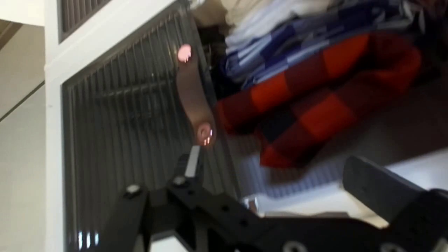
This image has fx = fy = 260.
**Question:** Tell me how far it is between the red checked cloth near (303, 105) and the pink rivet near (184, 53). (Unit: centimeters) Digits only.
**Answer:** 13.6

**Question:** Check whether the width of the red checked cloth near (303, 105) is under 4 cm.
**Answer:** No

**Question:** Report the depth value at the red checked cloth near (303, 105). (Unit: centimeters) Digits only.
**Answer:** 27.4

